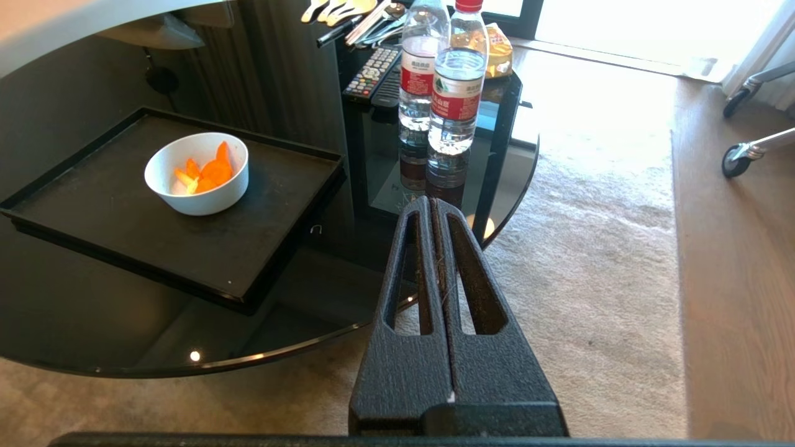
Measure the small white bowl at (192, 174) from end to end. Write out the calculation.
True span ≈ 12.3 cm
Edges: (144, 175), (248, 173)
Apparent span = √((248 − 144)² + (175 − 173)²) = 104 px
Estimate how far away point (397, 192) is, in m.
0.540
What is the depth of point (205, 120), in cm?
64.7
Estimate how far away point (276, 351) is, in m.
0.392
